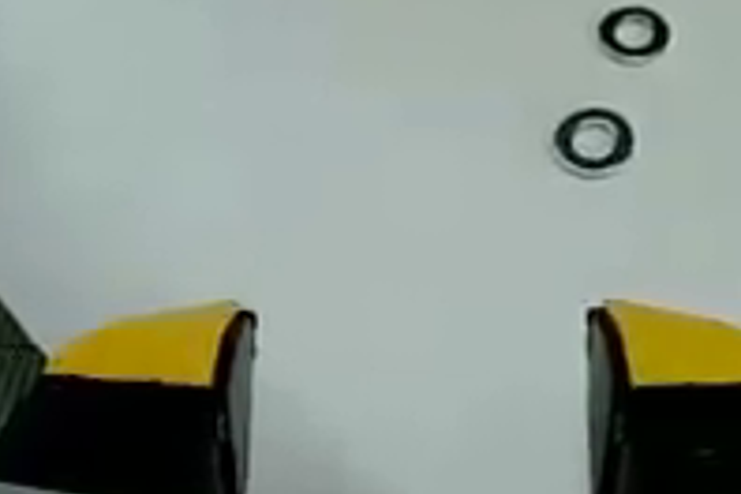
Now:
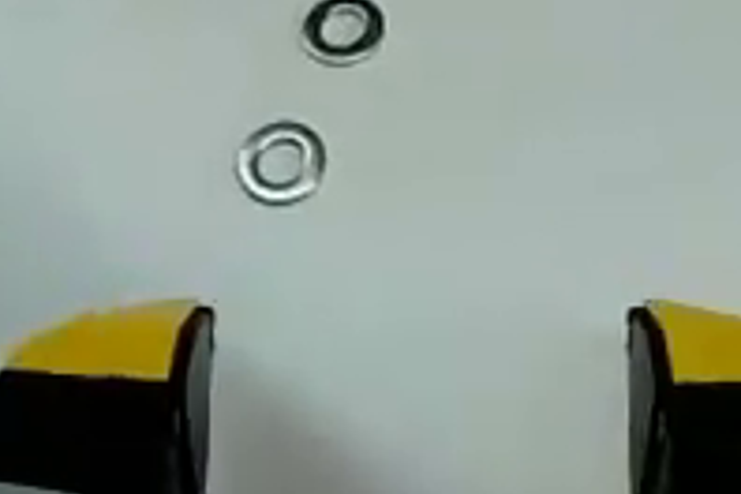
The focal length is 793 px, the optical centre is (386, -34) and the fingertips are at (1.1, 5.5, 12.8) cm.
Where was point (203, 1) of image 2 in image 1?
[495, 12]
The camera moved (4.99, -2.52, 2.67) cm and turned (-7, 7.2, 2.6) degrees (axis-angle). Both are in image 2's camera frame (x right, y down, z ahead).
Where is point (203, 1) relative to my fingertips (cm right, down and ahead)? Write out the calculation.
Match in image 1: (495, 12)
Lens distortion: small
Corrected for the turn = (495, 12) rotated by (7, -7.2, -2.6) degrees = (394, -88)
Parallax in x = 394 - 203 = 191 px
Pixels from centre = 394 - 386 = 8 px
Depth = (focal length × move right - pixels from centre × move ahead) / parallax = (793 × 4.99 - 8 × 2.67) / 191 = (3957.07 - 21.36) / 191 = 3935.71 / 191 = 20.6 cm
Right of the camera = (x - centre x) × depth / focal length = (203 - 386) × 20.6 / 793 = -4.8 cm
Down from the camera = (y - centre y) × depth / focal length = (1 - (-34)) × 20.6 / 793 = 0.9 cm
From the fingertips = (right, down, depth) - fingertips = (-4.8, 0.9, 20.6) - (1.1, 5.5, 12.8) = (-5.9, -4.6, 7.8) cm
Between the fingers? no
